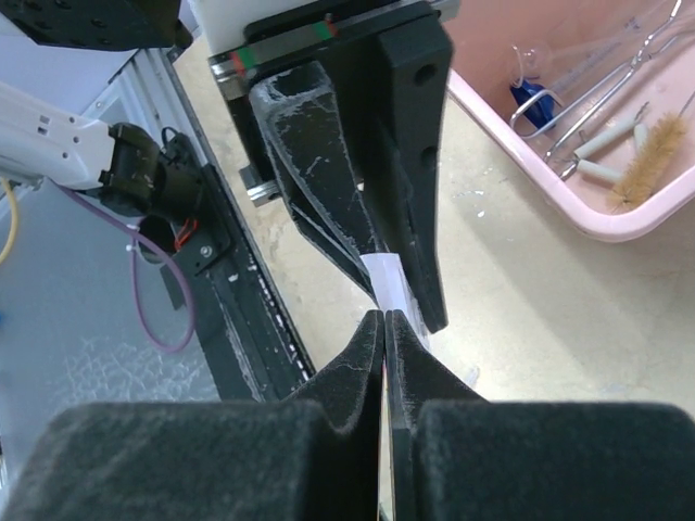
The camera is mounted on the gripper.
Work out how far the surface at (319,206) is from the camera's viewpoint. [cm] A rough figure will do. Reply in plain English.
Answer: Looking through the camera, the surface at (319,206) is about 16cm away.
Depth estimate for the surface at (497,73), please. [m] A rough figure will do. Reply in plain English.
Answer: The camera is separated from the surface at (497,73) by 0.40m.
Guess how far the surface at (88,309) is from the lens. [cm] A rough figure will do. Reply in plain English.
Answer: From where the picture was taken, the surface at (88,309) is about 69cm away.
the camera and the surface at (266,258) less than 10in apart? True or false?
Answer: False
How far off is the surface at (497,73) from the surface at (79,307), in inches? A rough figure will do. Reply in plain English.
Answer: Measured point to point, the surface at (79,307) and the surface at (497,73) are 25in apart.
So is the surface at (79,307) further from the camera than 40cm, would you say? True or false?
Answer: True
